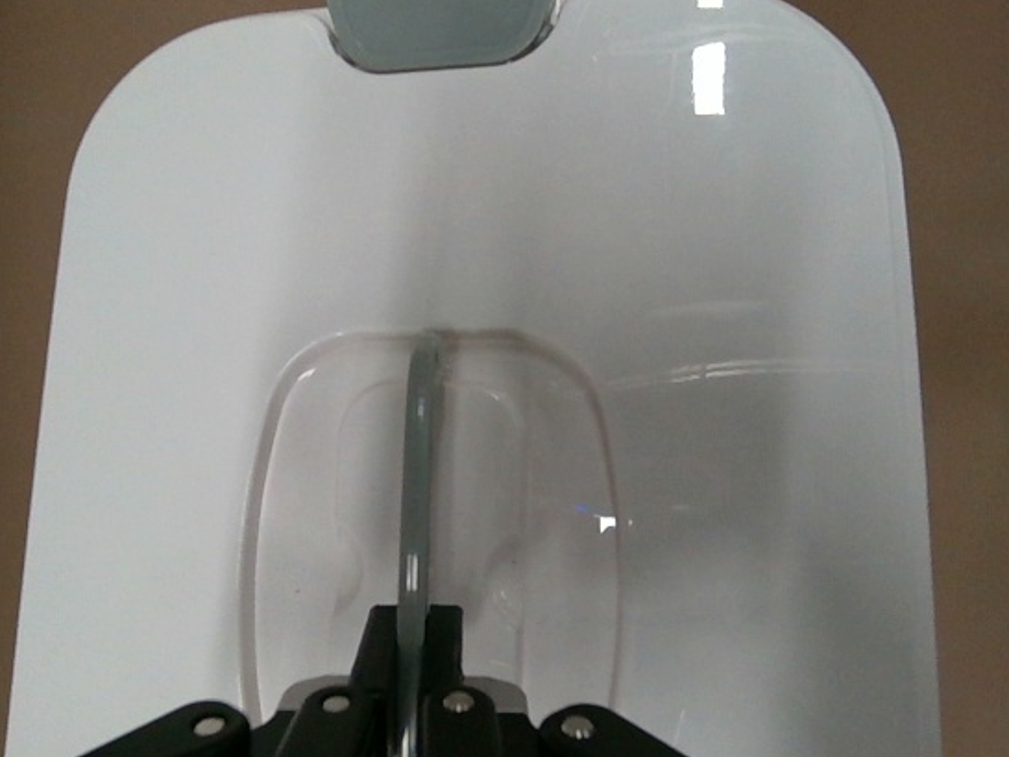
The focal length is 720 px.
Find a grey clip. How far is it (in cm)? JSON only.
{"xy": [459, 15], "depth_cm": 20.4}
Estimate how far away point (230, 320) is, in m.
0.220
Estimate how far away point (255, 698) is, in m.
0.209
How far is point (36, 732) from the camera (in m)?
0.199
